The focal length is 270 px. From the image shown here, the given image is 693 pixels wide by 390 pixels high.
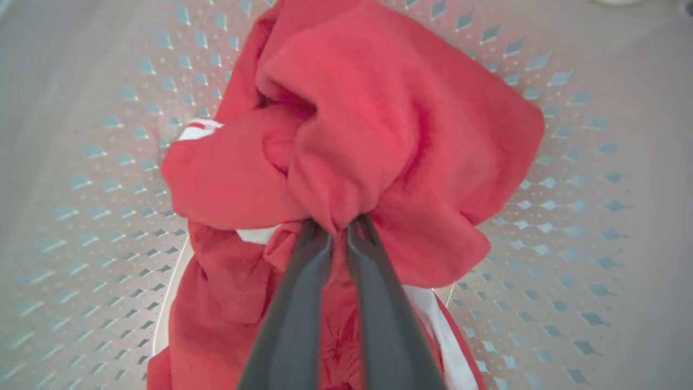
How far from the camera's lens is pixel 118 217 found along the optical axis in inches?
5.03

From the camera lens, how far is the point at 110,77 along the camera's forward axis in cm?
9.8

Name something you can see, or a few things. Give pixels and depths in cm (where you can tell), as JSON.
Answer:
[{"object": "basket", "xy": [568, 217], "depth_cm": 12.1}, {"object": "clothing", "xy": [379, 124]}]

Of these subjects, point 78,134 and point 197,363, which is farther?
point 197,363

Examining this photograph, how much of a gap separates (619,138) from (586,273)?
0.058m

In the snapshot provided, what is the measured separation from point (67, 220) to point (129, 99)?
0.056 metres

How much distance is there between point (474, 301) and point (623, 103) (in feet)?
0.412

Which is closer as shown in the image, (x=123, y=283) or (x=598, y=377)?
(x=598, y=377)

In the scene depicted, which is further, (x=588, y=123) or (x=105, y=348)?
(x=105, y=348)

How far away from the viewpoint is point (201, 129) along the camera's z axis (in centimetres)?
14.7

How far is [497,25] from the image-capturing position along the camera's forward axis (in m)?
0.105

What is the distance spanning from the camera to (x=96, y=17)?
0.083 meters

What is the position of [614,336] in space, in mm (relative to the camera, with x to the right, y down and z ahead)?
(100, 56, 92)

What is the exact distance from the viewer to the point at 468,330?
15.8 cm

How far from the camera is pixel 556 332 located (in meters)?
0.113

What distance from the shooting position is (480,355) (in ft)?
0.475

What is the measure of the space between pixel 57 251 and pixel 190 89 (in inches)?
3.66

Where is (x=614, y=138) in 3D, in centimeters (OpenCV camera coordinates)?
(10.8, -2.0, 10.2)
